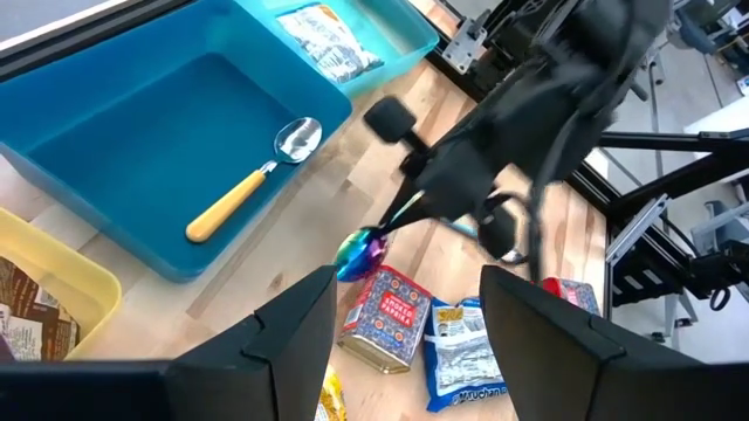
axial distance tip to the yellow-handled spoon at column 253, row 181 ... 0.27 meters
the yellow-handled spoon at column 253, row 181 left or right of hand ... left
